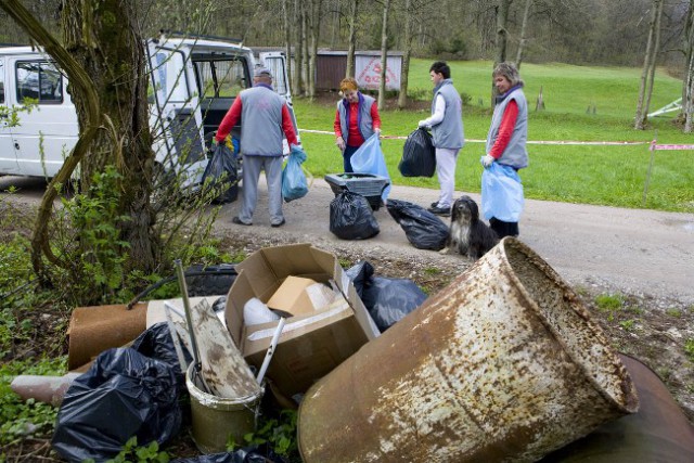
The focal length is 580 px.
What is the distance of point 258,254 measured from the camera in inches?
132

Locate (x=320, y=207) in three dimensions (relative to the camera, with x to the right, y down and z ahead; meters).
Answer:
(-0.35, -0.32, 7.66)

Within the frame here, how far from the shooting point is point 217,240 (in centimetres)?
586

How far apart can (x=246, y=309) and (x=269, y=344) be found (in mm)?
452

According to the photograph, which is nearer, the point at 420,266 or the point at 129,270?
the point at 129,270

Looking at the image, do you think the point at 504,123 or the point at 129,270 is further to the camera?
the point at 504,123

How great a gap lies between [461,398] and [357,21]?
24270mm

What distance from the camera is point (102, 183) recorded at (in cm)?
370

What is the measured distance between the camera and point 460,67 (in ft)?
156

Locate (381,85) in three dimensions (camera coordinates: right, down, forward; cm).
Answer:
(156, -670, 2636)

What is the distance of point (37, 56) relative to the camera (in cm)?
712

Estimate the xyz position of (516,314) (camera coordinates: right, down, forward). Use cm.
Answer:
(54, 27, 184)

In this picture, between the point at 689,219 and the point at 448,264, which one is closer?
the point at 448,264

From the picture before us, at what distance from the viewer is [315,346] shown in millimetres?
2703

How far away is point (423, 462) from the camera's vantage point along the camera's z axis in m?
2.04

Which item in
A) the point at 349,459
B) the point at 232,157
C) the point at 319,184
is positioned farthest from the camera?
the point at 319,184

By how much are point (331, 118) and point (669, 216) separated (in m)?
18.0

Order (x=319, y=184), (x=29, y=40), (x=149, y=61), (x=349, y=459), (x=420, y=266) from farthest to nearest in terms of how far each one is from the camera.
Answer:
(x=319, y=184), (x=420, y=266), (x=149, y=61), (x=29, y=40), (x=349, y=459)

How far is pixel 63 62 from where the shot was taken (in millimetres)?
2926

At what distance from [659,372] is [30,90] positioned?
757 centimetres

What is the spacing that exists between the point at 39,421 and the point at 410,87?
109ft

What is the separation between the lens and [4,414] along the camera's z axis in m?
2.83

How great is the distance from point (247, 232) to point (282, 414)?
3.73m
